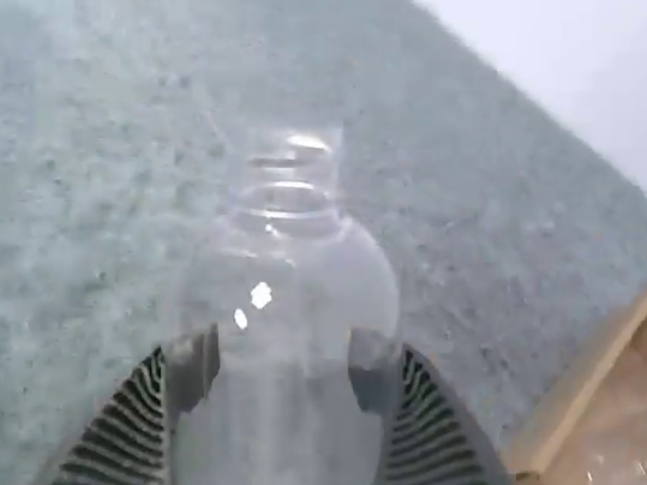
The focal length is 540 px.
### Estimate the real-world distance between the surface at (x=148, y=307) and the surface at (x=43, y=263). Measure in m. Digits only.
0.055

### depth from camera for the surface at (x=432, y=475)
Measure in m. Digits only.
0.084

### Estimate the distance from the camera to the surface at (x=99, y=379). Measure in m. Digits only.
0.243

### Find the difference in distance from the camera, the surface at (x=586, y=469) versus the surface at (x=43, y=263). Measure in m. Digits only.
0.058

